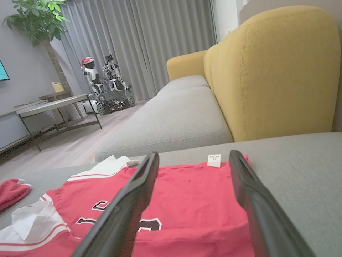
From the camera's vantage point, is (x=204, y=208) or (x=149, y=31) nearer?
(x=204, y=208)

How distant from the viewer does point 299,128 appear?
50.9cm

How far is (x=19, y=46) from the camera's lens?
2.917 meters

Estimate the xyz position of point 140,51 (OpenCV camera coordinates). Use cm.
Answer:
(-59.1, -150.8, 369.2)

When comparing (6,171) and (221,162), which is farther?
(6,171)

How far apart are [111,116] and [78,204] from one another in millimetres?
2972

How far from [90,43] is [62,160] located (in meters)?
2.915

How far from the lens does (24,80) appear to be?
2.881 metres

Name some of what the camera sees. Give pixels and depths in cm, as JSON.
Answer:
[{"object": "garment", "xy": [184, 193], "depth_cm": 28.8}]

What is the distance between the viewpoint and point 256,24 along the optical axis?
1.536 ft

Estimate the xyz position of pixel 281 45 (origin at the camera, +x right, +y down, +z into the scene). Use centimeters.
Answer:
(29.0, -22.0, 44.7)

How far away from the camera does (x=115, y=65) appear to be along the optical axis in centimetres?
344.2

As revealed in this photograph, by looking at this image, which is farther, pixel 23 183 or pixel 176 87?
pixel 176 87

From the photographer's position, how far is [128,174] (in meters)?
0.371

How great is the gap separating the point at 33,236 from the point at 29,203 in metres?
0.165

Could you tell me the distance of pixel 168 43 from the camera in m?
3.571

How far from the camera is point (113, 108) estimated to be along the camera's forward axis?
3.424 meters

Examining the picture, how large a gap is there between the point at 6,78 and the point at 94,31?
181.3 cm
